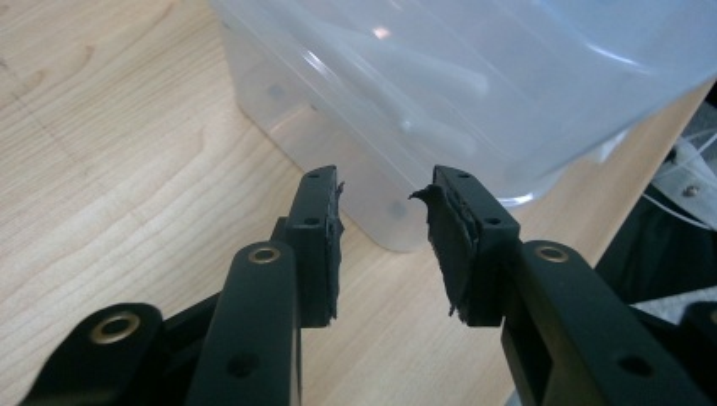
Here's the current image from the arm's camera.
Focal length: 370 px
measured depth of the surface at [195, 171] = 23.2 cm.
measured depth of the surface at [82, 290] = 20.0 cm.
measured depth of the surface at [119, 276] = 20.5 cm.
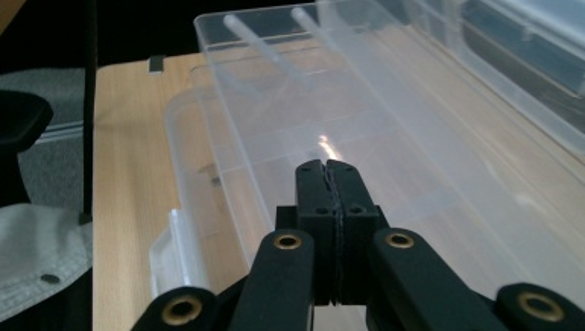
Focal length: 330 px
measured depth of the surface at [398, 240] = 7.4 cm.
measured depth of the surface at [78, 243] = 35.4 cm.
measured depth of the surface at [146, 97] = 46.6 cm.
